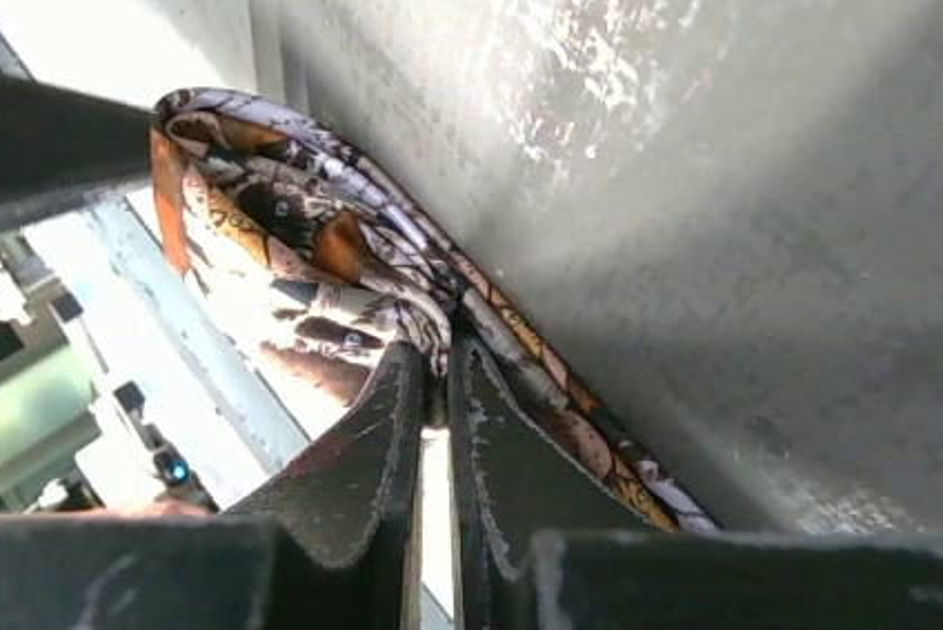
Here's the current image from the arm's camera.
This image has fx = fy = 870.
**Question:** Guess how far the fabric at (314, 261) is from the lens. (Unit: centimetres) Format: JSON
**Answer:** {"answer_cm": 13.9}

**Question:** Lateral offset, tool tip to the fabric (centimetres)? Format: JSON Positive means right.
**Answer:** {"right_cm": -2.0}

